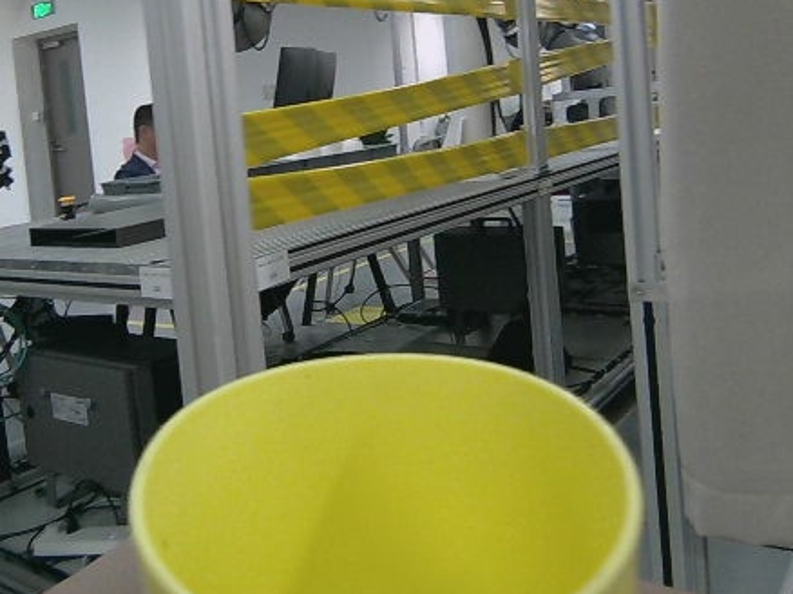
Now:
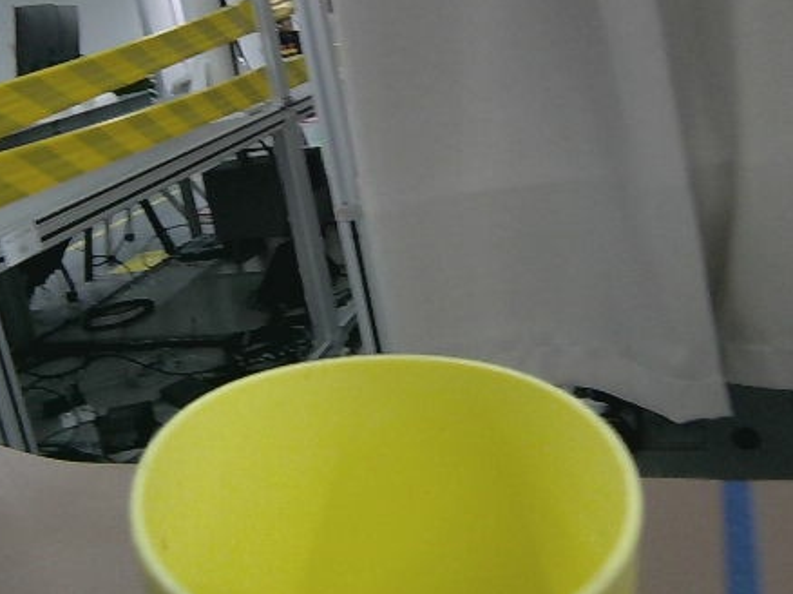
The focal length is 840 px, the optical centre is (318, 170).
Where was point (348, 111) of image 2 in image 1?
[664, 174]
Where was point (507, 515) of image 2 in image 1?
out of view
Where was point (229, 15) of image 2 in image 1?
[497, 72]
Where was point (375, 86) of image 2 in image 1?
[703, 149]
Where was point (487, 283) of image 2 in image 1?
out of view
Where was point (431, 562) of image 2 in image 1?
out of view
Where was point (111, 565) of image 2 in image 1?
out of view
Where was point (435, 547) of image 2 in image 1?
out of view
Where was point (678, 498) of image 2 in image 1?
out of view
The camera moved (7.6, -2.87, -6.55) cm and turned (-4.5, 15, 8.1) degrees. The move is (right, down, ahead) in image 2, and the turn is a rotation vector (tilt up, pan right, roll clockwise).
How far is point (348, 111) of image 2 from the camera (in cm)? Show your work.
Same point in image 1: (664, 174)
Lens distortion: small
Without the rotation = (664, 174) rotated by (4.5, -15, -8.1) degrees = (421, 79)
Shift in x = 421 - 348 = 73 px
Pixels from centre = 421 - 318 = 103 px
Depth = (focal length * move right - pixels from centre * move ahead) / shift = (840 * 7.6 - 103 * (-6.55)) / 73 = (6384 - (-674.65)) / 73 = 7058.65 / 73 = 96.7 cm
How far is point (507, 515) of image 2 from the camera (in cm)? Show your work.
Same point in image 1: out of view, so can't triangulate
Depth ~ 15.0 cm
